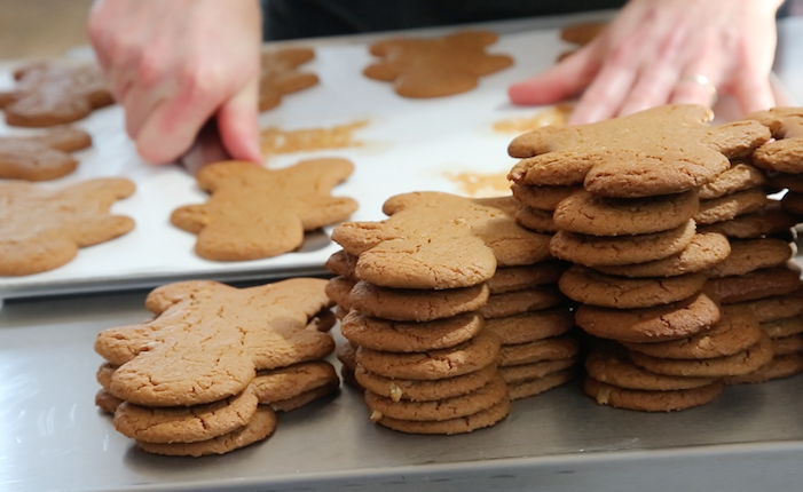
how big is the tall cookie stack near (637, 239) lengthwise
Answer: Maybe 109 mm.
